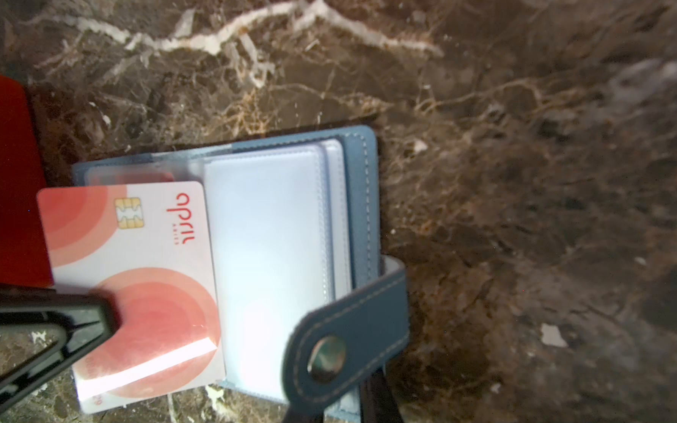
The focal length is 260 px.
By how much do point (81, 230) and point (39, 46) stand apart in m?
0.125

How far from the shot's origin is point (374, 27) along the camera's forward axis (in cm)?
8.6

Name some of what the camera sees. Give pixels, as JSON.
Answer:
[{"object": "clear sleeves", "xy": [270, 241]}]

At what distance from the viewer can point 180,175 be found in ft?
0.356

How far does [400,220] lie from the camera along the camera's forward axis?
3.48 inches

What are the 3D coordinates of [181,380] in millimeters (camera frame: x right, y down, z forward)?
(-68, 69, 109)

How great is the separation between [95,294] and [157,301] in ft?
0.071

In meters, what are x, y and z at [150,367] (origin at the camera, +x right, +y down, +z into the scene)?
(-0.080, 0.062, 0.106)

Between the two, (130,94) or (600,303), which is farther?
(130,94)

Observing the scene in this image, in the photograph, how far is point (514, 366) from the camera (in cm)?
8.0

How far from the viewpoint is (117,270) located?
101 millimetres

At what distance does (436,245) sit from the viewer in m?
0.085

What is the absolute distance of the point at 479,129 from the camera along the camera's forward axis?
7.8 centimetres

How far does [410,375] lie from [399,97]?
3.62 inches

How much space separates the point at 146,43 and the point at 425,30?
0.402ft

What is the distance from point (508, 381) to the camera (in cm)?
8.1

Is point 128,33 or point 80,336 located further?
point 128,33

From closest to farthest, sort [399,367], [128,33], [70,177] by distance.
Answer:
[399,367] < [128,33] < [70,177]
